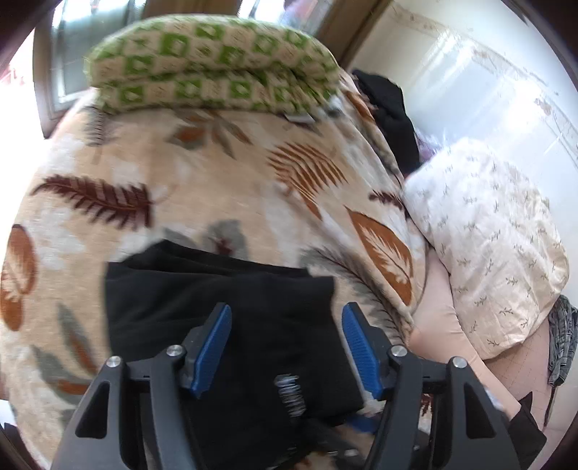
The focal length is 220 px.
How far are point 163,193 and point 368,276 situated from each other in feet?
0.89

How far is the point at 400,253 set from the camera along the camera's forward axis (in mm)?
339

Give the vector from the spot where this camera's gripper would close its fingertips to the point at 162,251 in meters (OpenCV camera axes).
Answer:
(-0.106, -0.032, 0.040)

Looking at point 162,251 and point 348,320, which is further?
point 162,251

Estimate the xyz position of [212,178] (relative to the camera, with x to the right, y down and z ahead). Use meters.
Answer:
(-0.090, -0.087, 0.258)

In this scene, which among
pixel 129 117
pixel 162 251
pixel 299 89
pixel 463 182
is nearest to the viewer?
pixel 162 251

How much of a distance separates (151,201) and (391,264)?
13.49 inches

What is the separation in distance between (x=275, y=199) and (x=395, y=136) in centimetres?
34.7

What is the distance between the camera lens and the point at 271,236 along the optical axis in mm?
255

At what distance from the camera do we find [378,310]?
10.58 inches

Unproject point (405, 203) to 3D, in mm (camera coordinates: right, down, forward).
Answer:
(242, -91, 395)

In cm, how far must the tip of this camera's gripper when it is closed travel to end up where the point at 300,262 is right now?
12.7

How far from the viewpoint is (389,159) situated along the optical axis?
41.7cm

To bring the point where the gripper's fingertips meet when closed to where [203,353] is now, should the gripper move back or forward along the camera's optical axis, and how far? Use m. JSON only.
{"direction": "back", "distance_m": 0.057}

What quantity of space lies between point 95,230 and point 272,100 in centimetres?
36.0

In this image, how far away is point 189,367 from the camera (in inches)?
2.60

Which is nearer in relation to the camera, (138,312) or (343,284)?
(138,312)

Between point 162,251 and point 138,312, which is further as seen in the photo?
point 162,251

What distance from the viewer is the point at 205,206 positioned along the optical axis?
0.24m

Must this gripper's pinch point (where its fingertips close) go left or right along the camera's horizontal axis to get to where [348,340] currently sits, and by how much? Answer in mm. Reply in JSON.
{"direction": "right", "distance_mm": 32}

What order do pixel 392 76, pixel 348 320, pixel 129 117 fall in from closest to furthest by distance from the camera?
pixel 348 320, pixel 129 117, pixel 392 76

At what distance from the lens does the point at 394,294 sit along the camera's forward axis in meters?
0.27

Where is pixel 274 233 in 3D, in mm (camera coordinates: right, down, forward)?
(-13, -18, 259)

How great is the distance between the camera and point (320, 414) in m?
0.14

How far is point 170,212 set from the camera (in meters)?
0.22

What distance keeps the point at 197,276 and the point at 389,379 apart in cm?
14.5

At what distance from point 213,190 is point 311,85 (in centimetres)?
30.8
